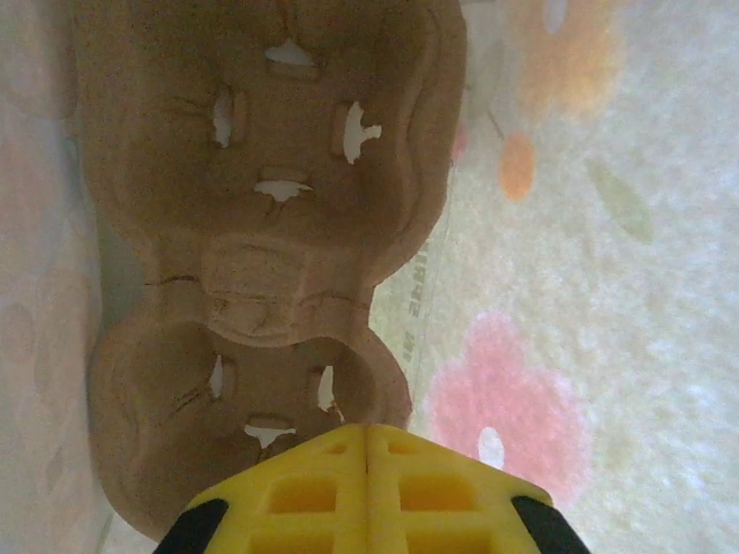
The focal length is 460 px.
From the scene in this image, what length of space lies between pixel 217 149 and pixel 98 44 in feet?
0.163

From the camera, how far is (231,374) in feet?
0.617

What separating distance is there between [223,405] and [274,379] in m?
0.024

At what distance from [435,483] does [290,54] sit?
15.0 centimetres

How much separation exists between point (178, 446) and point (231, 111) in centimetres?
12.8

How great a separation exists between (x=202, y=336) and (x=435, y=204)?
10.5 centimetres

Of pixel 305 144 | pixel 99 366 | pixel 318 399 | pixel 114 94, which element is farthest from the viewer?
pixel 318 399

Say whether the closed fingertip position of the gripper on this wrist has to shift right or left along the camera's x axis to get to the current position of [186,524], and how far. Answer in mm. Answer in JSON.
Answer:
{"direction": "left", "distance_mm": 23}

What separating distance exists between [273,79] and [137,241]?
7.5 cm

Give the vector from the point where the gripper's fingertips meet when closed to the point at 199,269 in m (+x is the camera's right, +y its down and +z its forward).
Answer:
(-0.052, -0.038, 0.048)

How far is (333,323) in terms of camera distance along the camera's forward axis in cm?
14.5

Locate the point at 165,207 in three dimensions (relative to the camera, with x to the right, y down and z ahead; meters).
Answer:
(-0.062, -0.022, 0.141)

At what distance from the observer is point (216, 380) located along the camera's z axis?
19.0 cm

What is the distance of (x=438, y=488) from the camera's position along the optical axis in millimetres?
70

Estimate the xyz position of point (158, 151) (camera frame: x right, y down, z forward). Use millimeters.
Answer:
(-64, -39, 140)

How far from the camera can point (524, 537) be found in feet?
0.177

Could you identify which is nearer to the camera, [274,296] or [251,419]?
[274,296]

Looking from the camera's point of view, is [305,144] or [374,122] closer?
[374,122]

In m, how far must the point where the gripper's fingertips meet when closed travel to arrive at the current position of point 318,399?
0.104

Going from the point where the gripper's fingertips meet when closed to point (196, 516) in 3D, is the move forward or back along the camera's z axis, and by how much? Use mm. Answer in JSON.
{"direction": "back", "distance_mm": 34}

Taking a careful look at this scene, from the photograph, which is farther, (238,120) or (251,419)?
(251,419)

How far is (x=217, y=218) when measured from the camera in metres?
0.146

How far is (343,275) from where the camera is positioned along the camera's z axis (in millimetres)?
142

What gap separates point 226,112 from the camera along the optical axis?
0.539ft

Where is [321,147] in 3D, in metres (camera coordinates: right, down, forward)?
(-0.016, -0.049, 0.170)

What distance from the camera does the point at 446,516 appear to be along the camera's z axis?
0.059 meters

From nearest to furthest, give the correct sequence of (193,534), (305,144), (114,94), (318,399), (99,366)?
(193,534), (114,94), (99,366), (305,144), (318,399)
